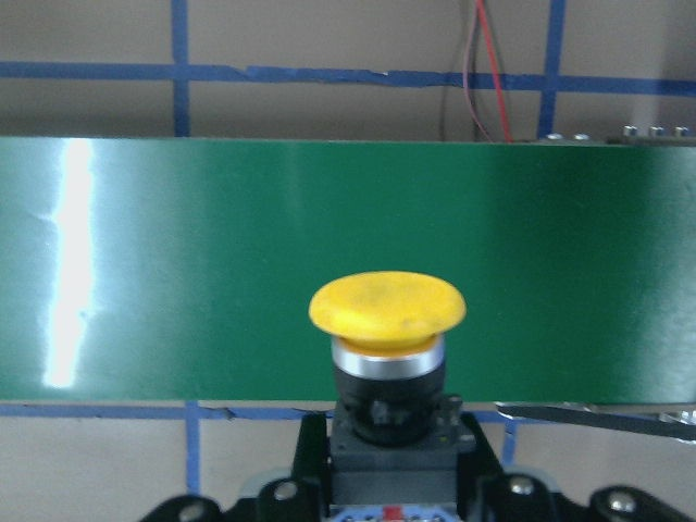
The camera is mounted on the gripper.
Input: Which is the closer of the two, the spot at [361, 266] or the spot at [312, 137]? Answer in a sentence.
Output: Looking at the spot at [361, 266] and the spot at [312, 137], what sits nearer the lens is the spot at [361, 266].
Input: Please determine whether the spot at [619, 444] is closer to the camera than the spot at [178, 262]. Answer yes or no.
Output: no
Input: the depth at the spot at [147, 52]? Answer in a sentence.
Output: The range from the camera to the spot at [147, 52] is 31.3 centimeters.
Input: Could you check which is nearer to the camera, the spot at [63, 340] or the spot at [36, 434]? Answer in a sentence.
Output: Of the spot at [36, 434] and the spot at [63, 340], the one nearer the lens is the spot at [63, 340].
